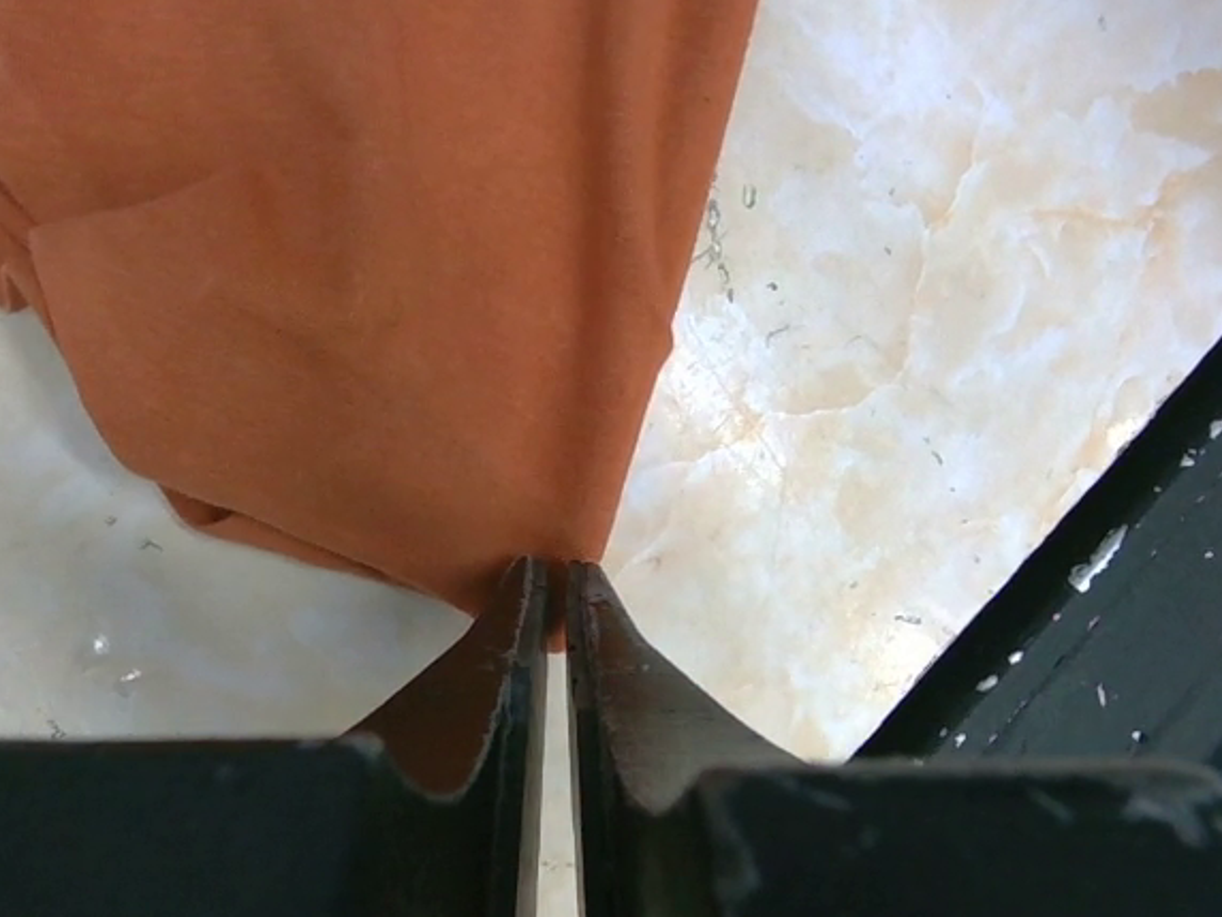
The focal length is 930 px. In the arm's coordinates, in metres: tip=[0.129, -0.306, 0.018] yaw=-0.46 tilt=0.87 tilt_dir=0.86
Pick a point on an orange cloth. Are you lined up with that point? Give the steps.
Orange cloth: at (321, 172)
Going straight down, the gripper lands at: (540, 578)
Error right in the picture ≈ -0.036 m
Error up in the picture ≈ 0.066 m
Picture right, in the arm's axes = (cos(yaw), sin(yaw)) = (cos(-0.46), sin(-0.46)) = (0.896, -0.444)
Picture up, in the arm's axes = (-sin(yaw), cos(yaw)) = (0.444, 0.896)
Move = error right × picture right + error up × picture up = -0.036 × (0.896, -0.444) + 0.066 × (0.444, 0.896) = (-0.003, 0.075) m
Target = tip + move = (0.129, -0.306) + (-0.003, 0.075) = (0.126, -0.231) m
Length of the move = √((-0.003)² + 0.075²) = 0.075 m
Lined up (within 0.02 m)? 0.075 ≥ 0.02, so no
